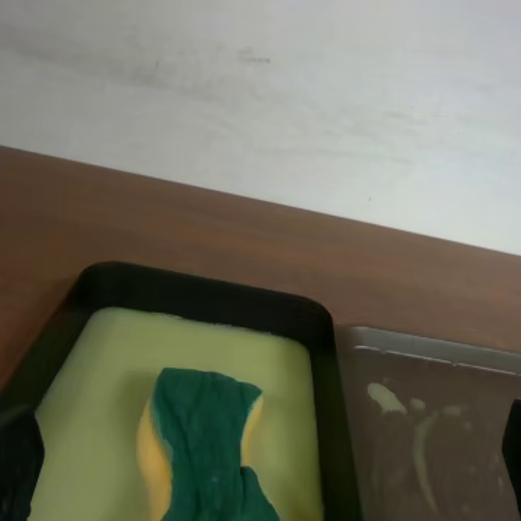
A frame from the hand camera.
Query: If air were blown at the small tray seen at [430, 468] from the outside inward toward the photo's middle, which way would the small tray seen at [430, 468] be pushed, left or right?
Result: left
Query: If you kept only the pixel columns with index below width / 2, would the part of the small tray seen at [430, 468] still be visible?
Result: no
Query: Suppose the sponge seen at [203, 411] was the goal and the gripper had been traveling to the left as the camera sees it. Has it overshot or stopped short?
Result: stopped short
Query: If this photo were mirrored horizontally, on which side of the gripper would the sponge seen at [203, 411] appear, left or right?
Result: right
